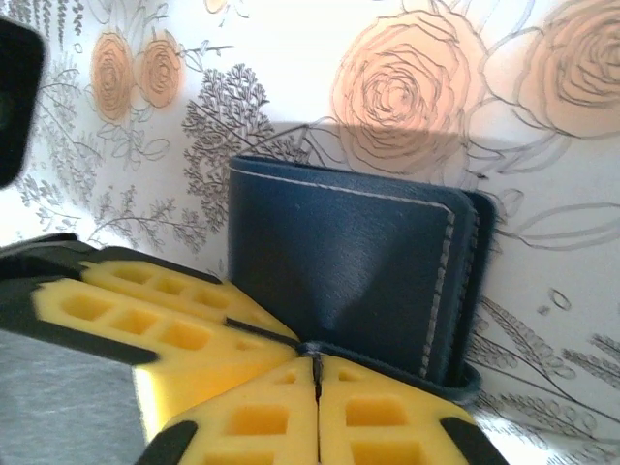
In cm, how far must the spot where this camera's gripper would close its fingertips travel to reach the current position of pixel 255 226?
4.4

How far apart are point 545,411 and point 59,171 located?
264mm

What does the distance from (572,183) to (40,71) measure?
5.22 inches

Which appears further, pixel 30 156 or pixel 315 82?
pixel 30 156

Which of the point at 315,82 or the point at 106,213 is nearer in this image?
the point at 315,82

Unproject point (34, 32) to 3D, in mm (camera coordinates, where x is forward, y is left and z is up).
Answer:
(96, 71, 51)

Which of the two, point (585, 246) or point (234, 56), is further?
point (234, 56)

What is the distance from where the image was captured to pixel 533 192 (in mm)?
79

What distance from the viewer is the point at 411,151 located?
0.094m

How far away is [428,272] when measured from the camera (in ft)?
0.255

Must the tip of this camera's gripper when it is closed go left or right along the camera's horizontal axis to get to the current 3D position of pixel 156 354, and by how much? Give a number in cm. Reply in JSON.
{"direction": "left", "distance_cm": 3.3}

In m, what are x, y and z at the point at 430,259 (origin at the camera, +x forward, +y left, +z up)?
(0.077, -0.024, -0.005)

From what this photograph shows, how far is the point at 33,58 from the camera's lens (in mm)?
98

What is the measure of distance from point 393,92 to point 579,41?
0.038 metres

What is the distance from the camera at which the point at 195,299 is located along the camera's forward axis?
107mm

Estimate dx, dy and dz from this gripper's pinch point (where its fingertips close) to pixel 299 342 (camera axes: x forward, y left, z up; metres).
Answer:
(0.007, 0.005, 0.006)

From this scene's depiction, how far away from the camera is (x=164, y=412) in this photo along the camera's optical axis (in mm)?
74

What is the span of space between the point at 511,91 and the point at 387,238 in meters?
0.040

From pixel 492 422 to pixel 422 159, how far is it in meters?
0.067

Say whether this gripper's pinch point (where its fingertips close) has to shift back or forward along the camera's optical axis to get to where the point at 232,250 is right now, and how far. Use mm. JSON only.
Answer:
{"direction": "forward", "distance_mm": 27}

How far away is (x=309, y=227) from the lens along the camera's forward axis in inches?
3.73

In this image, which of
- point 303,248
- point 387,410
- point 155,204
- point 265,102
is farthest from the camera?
point 155,204

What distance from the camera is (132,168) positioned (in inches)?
6.91

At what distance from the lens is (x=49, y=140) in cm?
23.1

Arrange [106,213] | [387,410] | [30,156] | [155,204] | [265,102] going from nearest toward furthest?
[387,410]
[265,102]
[155,204]
[106,213]
[30,156]

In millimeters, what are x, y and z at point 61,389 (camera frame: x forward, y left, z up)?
(72, 49, -30)
